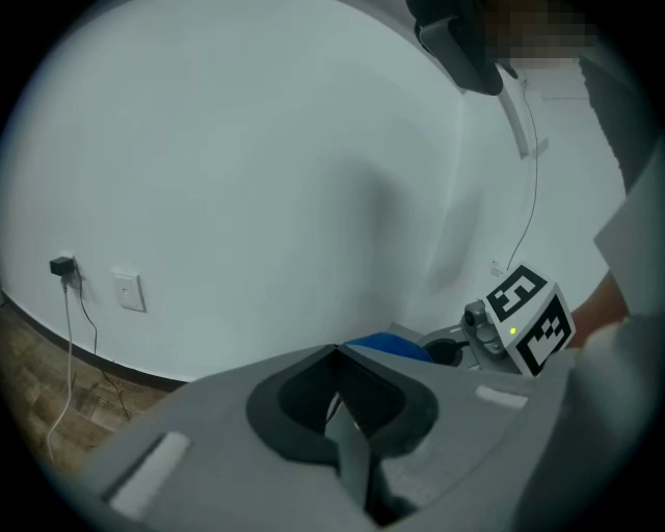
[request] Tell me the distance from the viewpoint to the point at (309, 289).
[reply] 371 mm
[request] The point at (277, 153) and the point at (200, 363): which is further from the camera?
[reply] the point at (200, 363)
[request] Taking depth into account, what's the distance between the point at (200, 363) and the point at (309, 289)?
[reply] 372 mm
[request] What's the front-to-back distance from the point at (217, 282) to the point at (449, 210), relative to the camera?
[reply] 180 mm
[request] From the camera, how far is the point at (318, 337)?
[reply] 426 mm
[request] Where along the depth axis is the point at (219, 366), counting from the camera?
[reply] 334 mm
